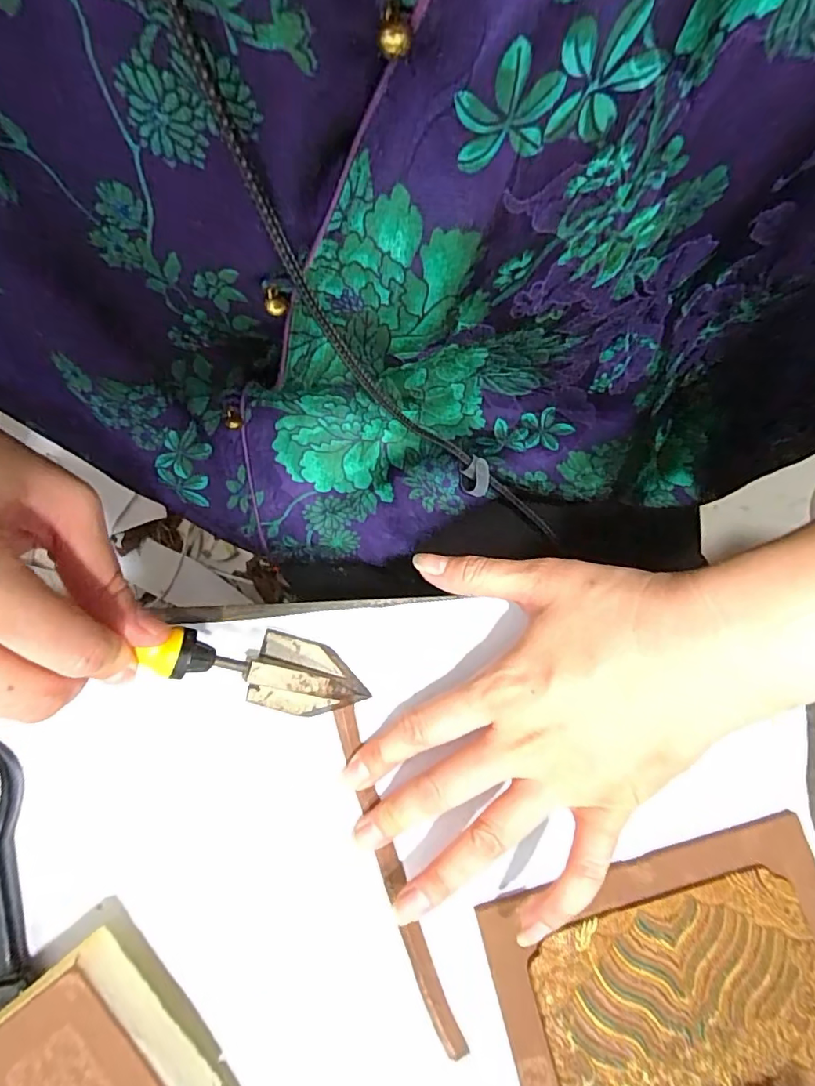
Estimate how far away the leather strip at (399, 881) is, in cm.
24.2
